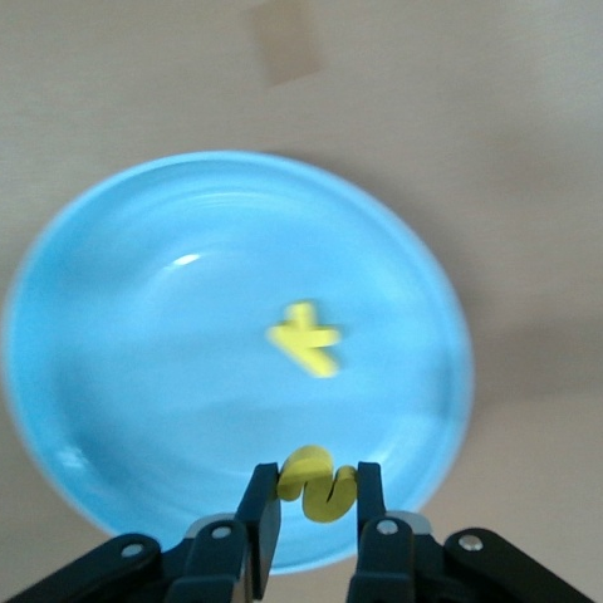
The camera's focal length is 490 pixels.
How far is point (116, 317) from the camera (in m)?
0.217
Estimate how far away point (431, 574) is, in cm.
10.7
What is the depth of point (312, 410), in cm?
23.2
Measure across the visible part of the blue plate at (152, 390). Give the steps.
True span ≈ 19.2 cm
Edge pixels: (3, 376), (457, 308)
Span in pixels = √((457 - 3)² + (376 - 308)²) = 459 px
